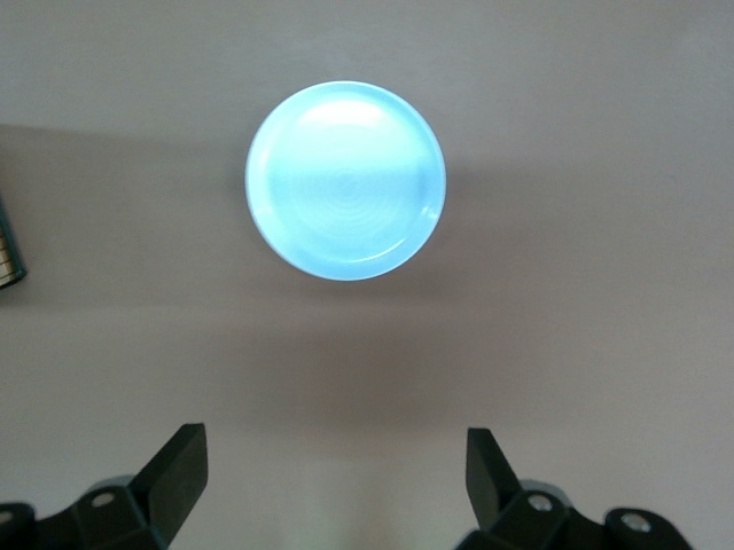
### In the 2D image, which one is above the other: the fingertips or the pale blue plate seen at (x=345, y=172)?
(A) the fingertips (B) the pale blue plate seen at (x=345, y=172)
B

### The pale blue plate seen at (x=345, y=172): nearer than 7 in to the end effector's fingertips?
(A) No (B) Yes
A

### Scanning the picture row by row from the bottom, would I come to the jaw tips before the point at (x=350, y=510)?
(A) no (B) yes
A

